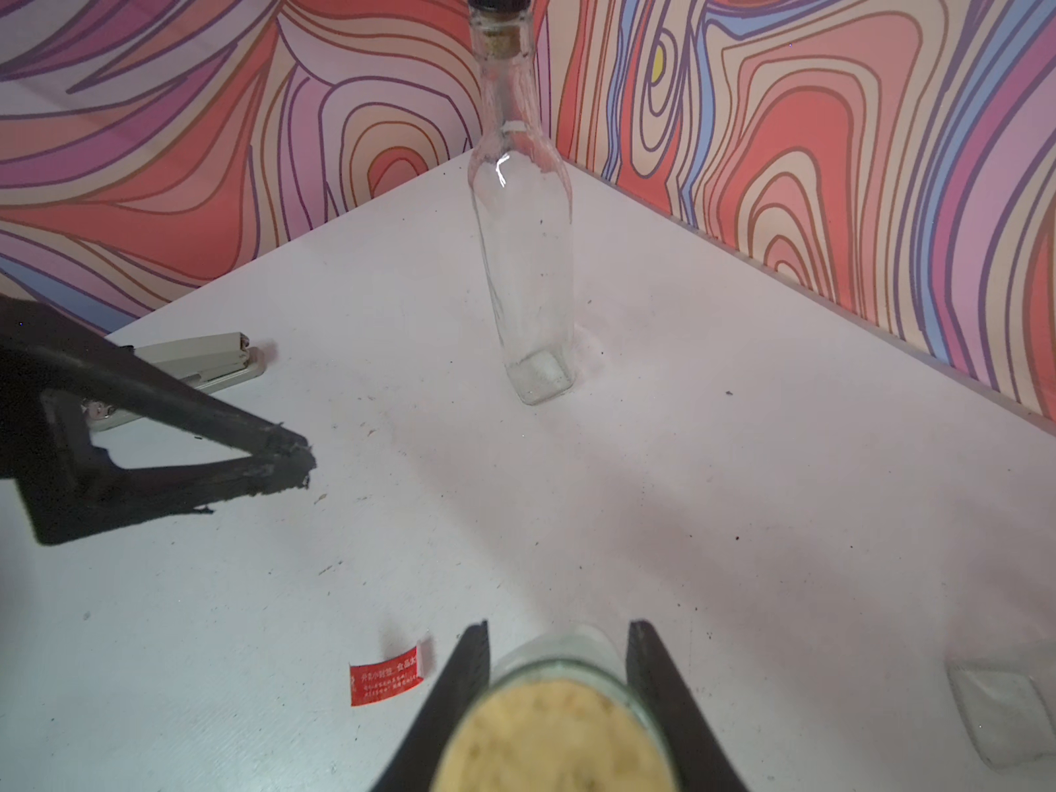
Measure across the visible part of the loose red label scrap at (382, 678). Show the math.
Physical size ≈ 4.3 cm
Opposite edges: (351, 688), (417, 667)
Size in pixels = √((417 - 351)² + (688 - 667)²) = 69 px
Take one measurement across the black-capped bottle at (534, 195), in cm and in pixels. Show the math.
Physical size ≈ 6.3 cm
Opposite edges: (473, 207), (572, 189)
Size in pixels = √((572 - 473)² + (207 - 189)²) = 101 px
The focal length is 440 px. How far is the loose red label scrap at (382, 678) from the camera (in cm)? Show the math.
Depth = focal length · physical size / size in pixels = 440 · 4.3 / 69 = 27.4 cm
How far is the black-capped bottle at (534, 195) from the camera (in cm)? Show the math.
Depth = focal length · physical size / size in pixels = 440 · 6.3 / 101 = 27.4 cm
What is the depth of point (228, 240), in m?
0.545
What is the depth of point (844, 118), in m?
0.399
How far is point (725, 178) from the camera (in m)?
0.508
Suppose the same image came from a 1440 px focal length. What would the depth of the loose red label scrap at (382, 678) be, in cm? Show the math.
Depth = focal length · physical size / size in pixels = 1440 · 4.3 / 69 = 89.7 cm
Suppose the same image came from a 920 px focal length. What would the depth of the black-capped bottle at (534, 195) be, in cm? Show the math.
Depth = focal length · physical size / size in pixels = 920 · 6.3 / 101 = 57.4 cm
